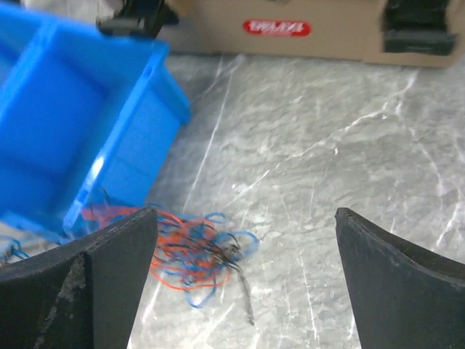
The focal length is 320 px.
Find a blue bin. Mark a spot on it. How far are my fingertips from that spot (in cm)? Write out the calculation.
Where the fingertips would meet: pixel (244, 212), depth ≈ 14.9 cm
Blue bin: pixel (65, 102), depth ≈ 39.4 cm
Ahead = object depth − fingertip depth = 39.4 − 14.9 = 24.5 cm
Right of the fingertips ≈ -23.4 cm
Down from the fingertips ≈ -10.8 cm
Total distance = √(ahead² + right² + down²) = √(24.5² + (-23.4)² + (-10.8)²) = 35.6 cm
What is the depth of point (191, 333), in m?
0.344
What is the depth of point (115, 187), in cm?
32.3
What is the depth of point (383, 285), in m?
0.091
